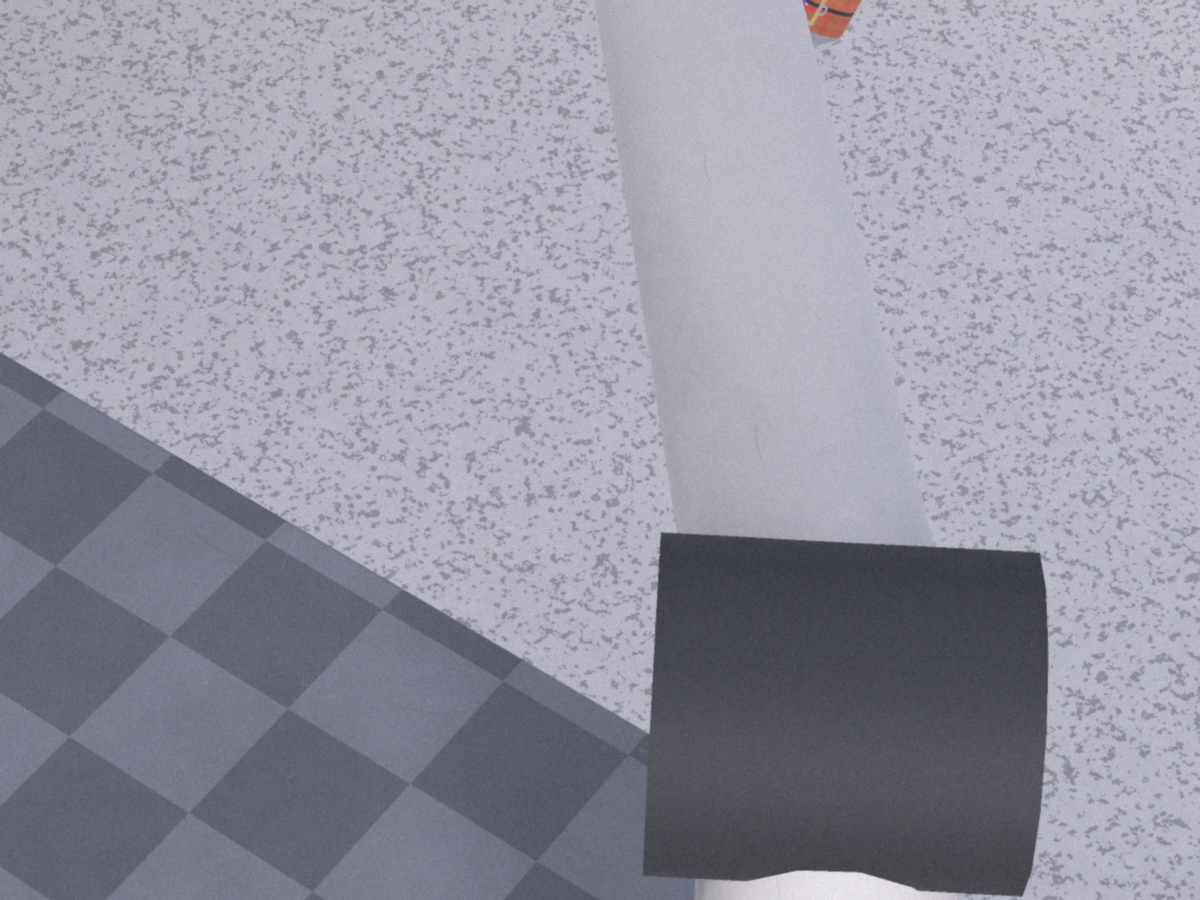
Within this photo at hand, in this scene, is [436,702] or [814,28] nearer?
[436,702]

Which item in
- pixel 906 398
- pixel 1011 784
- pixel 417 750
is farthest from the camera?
pixel 906 398

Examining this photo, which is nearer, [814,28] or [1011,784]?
[1011,784]

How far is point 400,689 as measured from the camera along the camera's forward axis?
0.88 m

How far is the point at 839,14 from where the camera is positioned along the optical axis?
96.5cm

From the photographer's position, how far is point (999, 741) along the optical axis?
0.52 m

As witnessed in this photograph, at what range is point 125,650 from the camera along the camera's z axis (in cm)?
88.3

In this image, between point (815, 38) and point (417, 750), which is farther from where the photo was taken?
point (815, 38)

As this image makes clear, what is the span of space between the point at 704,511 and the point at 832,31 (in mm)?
423

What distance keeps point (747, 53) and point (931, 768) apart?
0.19m

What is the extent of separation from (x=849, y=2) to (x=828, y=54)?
3.242 ft

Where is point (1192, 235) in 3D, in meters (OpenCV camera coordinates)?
(0.335, -0.121, 1.855)

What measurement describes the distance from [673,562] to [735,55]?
159mm

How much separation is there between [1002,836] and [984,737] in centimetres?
1.8

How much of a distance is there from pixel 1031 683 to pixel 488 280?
1317mm

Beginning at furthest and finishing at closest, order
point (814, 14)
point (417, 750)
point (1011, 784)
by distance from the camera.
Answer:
point (814, 14), point (417, 750), point (1011, 784)

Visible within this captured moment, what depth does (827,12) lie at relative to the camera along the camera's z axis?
3.150ft

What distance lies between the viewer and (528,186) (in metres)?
1.87

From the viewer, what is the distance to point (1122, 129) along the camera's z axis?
1.91 m

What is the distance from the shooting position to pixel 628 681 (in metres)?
1.65

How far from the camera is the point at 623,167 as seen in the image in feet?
2.18

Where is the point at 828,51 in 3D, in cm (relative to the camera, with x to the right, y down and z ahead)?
(13.6, -23.7, 194.8)

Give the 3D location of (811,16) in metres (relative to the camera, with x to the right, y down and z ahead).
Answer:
(0.062, -0.127, 0.957)
